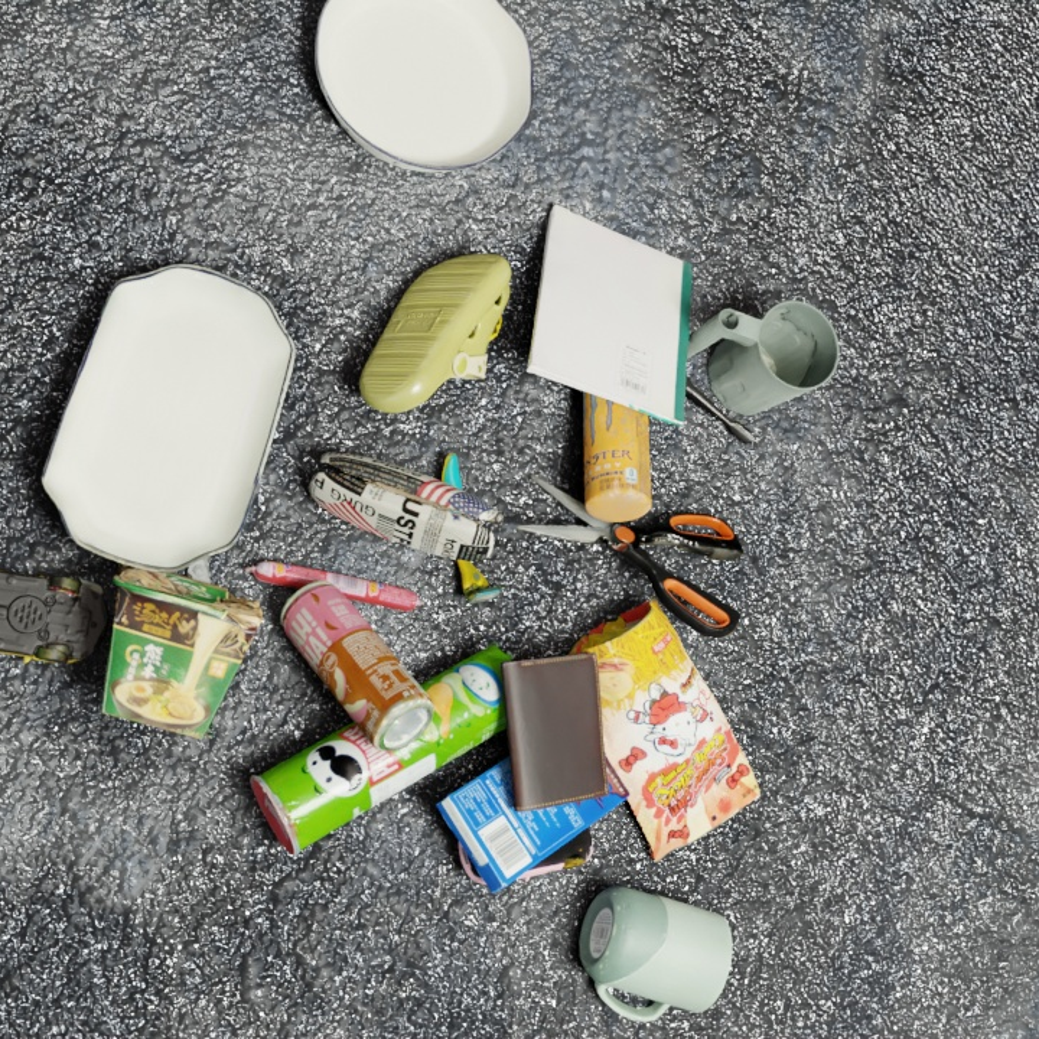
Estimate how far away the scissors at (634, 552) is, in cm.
118.8
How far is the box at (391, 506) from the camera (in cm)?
111.0
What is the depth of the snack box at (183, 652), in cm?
101.9
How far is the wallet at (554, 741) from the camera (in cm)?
109.0
